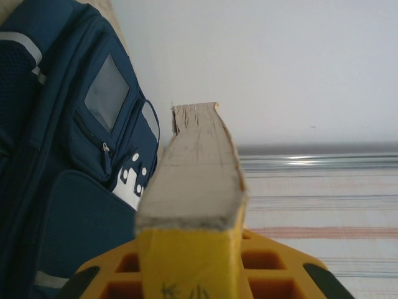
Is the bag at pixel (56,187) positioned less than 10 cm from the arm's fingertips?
no
